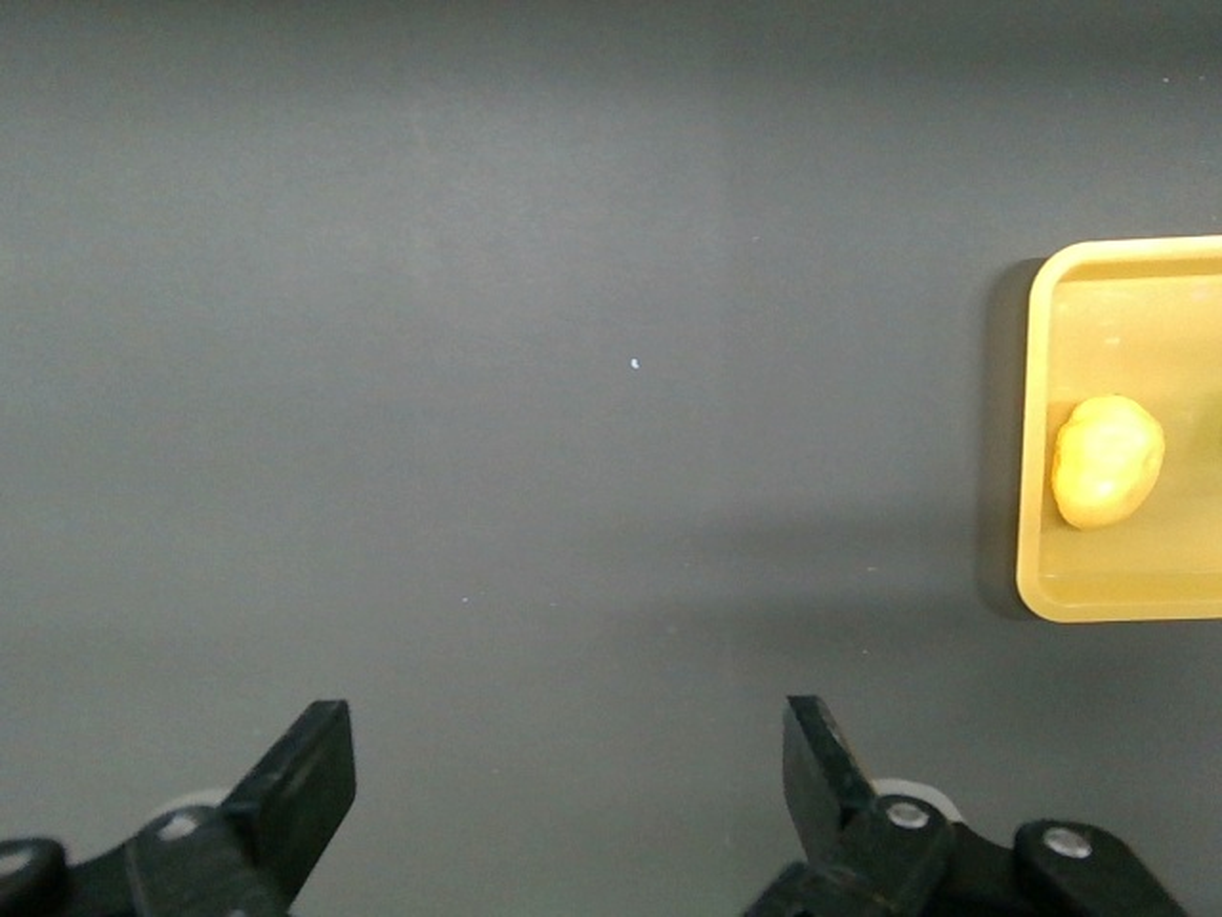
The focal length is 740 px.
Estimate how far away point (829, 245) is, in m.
0.514
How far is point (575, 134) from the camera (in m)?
0.508
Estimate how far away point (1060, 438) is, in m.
0.510
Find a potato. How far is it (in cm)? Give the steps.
Position in the image: (1108, 459)
Edges: (1095, 528), (1118, 397)
Span in the image = sqrt((1118 - 1095)^2 + (528 - 397)^2) = 133 px
Actual span ≈ 9.1 cm
Depth = focal length * actual span / span in the image = 740 * 9.1 / 133 = 50.6 cm
